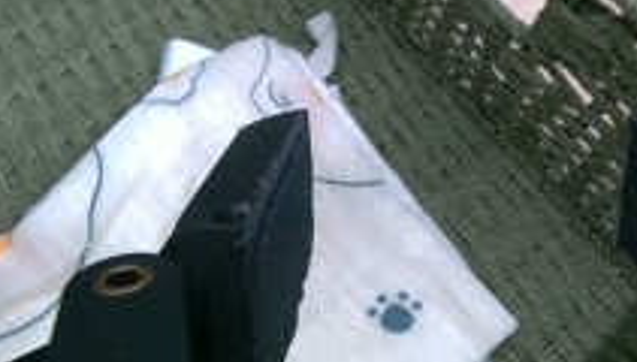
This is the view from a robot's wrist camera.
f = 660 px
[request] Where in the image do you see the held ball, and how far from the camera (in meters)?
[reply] No held ball in this image
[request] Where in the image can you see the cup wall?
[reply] Can't see any cup wall
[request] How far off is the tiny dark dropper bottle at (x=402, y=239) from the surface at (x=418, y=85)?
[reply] Tiny dark dropper bottle not found
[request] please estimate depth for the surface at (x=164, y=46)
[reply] 0.272 m
